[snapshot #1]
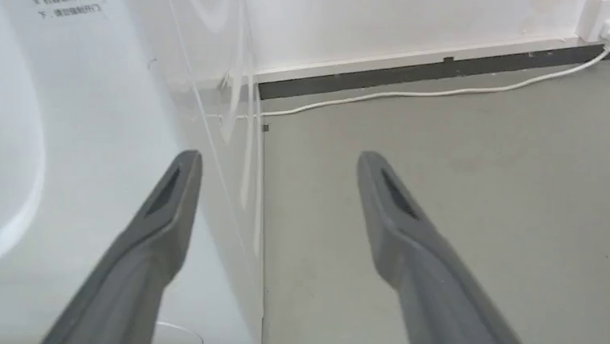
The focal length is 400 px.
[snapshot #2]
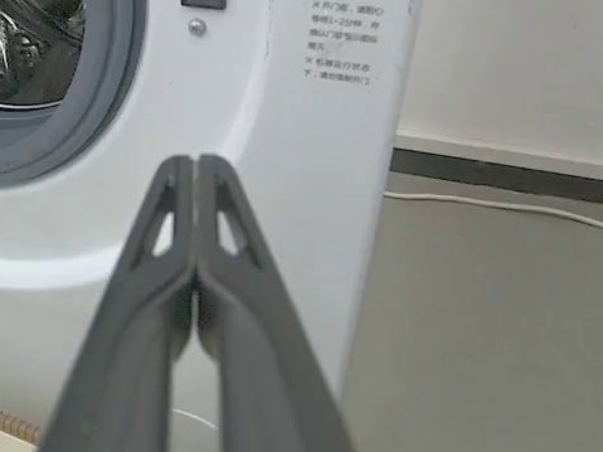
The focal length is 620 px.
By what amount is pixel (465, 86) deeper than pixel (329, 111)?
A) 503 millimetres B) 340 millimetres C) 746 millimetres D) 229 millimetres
A

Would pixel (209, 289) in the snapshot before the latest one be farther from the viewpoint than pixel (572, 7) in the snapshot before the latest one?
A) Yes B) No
B

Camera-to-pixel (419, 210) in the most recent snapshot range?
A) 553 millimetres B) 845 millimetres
B

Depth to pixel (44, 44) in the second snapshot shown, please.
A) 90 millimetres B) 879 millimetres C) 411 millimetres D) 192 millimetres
C

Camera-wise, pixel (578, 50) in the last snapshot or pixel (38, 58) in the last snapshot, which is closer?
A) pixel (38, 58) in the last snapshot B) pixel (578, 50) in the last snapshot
A

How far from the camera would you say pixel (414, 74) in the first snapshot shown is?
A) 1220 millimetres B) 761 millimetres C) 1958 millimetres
B

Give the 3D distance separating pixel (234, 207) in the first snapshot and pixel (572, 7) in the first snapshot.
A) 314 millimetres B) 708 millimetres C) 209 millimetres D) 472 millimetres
B

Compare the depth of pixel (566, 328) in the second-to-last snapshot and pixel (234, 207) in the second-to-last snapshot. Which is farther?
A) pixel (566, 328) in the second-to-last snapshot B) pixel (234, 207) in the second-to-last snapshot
A

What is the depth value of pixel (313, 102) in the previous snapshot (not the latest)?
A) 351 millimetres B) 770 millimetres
B

